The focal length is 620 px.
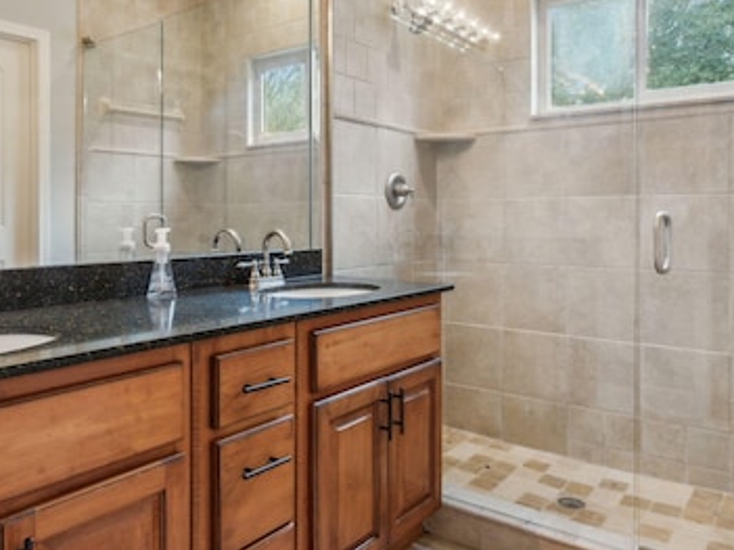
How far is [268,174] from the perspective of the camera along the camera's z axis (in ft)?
7.38

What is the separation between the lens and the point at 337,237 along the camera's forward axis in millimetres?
2464

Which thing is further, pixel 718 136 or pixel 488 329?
pixel 488 329

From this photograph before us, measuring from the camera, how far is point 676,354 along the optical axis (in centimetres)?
245

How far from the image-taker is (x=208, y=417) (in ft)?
4.26

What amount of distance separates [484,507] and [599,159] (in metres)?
1.38

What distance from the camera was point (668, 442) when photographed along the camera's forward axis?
249cm

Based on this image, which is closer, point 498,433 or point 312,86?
point 312,86

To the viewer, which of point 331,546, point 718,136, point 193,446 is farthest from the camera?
point 718,136

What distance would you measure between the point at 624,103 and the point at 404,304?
4.18ft

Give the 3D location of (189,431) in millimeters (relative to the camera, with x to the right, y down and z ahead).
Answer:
(-356, 310, 1264)

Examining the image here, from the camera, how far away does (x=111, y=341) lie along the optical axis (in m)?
1.13

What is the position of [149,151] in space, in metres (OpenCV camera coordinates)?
(-0.66, -0.38, 1.86)

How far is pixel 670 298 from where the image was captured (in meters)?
2.44

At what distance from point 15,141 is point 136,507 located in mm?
946

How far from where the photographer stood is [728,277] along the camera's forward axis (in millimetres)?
2336

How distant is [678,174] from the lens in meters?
2.38

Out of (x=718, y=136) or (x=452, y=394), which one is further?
(x=452, y=394)

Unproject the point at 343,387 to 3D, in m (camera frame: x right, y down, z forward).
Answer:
(-0.06, 0.29, 1.65)

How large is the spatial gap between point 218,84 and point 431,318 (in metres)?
1.06

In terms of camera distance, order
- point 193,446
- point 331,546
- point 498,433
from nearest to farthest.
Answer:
1. point 193,446
2. point 331,546
3. point 498,433

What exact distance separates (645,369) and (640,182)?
73cm

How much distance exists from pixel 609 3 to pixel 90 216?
208 centimetres
